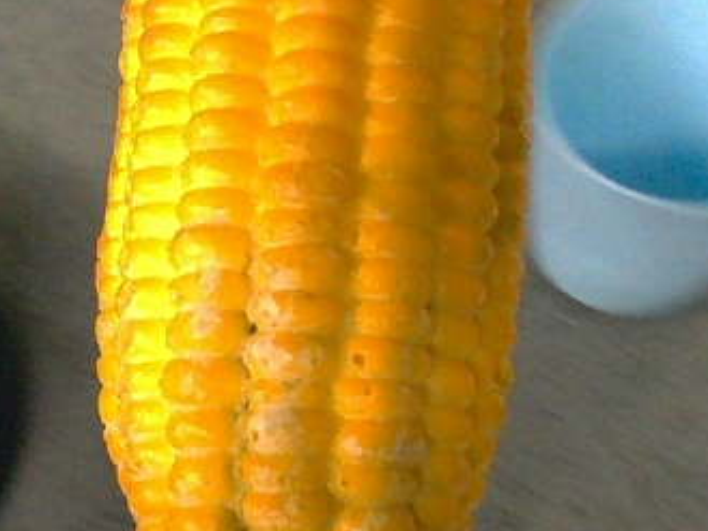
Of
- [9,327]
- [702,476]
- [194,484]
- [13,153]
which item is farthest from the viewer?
[13,153]

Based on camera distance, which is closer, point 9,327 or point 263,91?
point 263,91

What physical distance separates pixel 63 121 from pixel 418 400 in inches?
11.24

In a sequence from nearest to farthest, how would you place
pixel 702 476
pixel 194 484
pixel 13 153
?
pixel 194 484, pixel 702 476, pixel 13 153

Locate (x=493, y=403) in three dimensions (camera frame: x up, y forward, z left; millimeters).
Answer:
(-13, 81, -13)

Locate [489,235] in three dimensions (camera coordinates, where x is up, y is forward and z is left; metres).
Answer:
(0.003, 0.083, -0.012)

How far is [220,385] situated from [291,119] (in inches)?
0.95

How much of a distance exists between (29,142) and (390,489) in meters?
0.29

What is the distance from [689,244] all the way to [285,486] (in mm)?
165

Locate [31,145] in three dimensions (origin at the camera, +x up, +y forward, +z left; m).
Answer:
(0.047, 0.321, 0.124)

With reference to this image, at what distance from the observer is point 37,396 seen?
26.9cm

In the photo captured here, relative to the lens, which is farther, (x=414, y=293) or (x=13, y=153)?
(x=13, y=153)

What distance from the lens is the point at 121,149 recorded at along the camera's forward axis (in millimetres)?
84

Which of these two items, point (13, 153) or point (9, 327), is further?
point (13, 153)

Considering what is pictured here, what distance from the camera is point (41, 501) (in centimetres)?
25.3

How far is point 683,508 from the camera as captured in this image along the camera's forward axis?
0.811ft

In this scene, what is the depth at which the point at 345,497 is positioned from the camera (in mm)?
70

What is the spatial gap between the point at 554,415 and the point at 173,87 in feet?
0.67

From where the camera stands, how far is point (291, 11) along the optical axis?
0.08 meters

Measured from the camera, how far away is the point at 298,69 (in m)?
0.08

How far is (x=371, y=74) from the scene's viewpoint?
7.9cm

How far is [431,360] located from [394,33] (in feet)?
0.10

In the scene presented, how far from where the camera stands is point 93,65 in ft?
1.10
